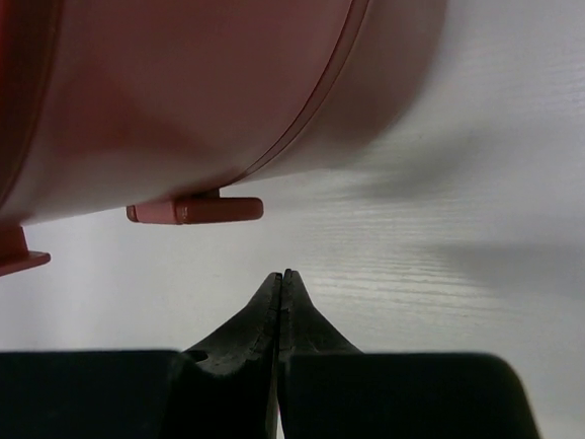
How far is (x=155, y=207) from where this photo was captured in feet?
0.405

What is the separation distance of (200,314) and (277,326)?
204 mm

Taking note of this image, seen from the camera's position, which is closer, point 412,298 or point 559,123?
point 559,123

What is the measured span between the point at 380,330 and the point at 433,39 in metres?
0.141

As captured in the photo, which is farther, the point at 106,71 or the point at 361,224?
the point at 361,224

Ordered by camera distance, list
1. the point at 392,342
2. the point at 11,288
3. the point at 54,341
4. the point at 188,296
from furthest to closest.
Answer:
the point at 11,288, the point at 54,341, the point at 188,296, the point at 392,342

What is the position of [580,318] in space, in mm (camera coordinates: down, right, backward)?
(40, 117, -158)

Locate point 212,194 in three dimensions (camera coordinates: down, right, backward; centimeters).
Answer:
(-0.8, -2.6, -12.9)

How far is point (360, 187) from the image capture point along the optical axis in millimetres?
201

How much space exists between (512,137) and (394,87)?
5.4 cm

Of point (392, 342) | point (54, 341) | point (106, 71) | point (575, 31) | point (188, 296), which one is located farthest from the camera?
point (54, 341)

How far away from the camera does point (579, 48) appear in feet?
0.476

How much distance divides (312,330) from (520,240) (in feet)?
0.392

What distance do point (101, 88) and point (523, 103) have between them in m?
0.155

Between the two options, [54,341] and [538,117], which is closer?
[538,117]

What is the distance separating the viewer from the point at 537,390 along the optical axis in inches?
6.72

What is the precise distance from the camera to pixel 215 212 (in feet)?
0.412

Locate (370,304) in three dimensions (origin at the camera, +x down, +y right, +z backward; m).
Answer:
(0.045, 0.041, -0.208)

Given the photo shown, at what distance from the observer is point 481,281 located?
0.579ft

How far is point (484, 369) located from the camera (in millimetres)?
33

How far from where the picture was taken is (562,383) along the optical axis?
0.541ft

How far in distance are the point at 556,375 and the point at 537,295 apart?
0.036m

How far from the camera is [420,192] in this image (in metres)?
0.185
